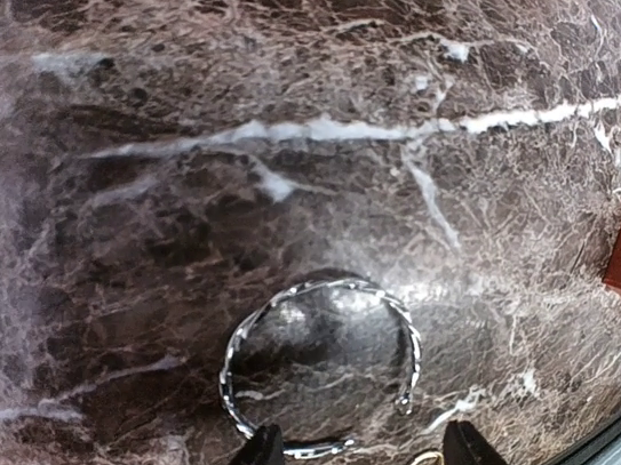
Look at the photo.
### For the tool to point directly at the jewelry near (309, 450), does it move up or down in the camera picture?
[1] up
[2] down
[2] down

